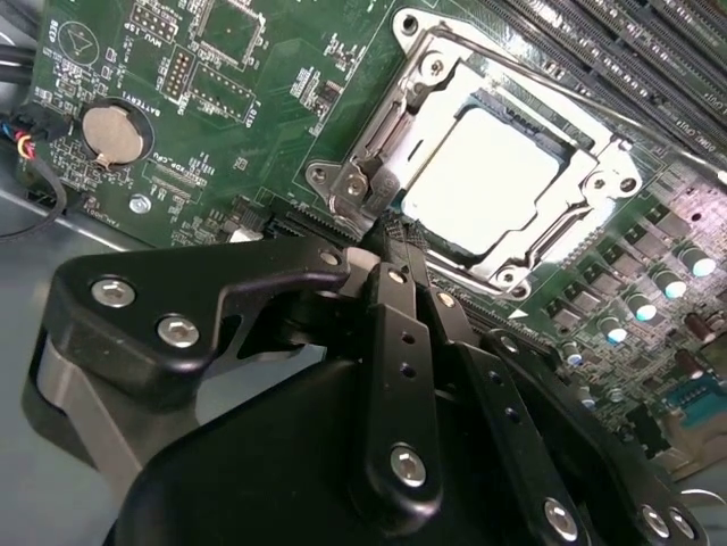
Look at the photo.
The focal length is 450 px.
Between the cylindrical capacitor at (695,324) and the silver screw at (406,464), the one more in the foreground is the silver screw.
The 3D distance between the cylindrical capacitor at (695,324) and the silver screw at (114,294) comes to 8.3 inches.
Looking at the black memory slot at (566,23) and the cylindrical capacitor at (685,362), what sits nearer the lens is the black memory slot.
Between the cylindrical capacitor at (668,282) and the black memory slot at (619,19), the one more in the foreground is the black memory slot.
